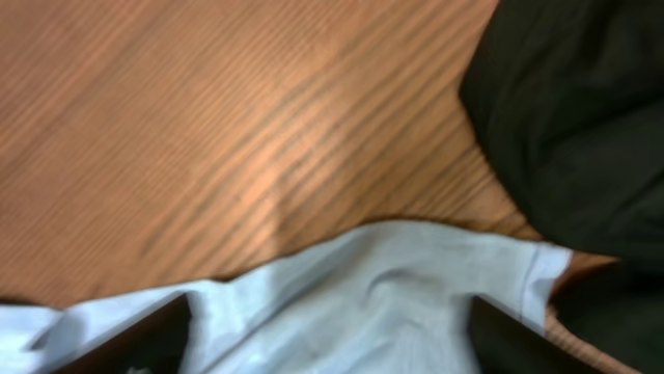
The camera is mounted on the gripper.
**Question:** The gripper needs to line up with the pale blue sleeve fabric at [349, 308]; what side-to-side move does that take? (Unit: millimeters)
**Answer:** Something like 11 millimeters to the right.

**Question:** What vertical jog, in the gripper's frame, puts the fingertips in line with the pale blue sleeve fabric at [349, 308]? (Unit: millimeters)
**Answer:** The gripper should go 74 millimeters down.

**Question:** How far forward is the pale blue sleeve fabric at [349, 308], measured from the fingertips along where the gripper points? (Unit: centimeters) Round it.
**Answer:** Approximately 8 centimeters.

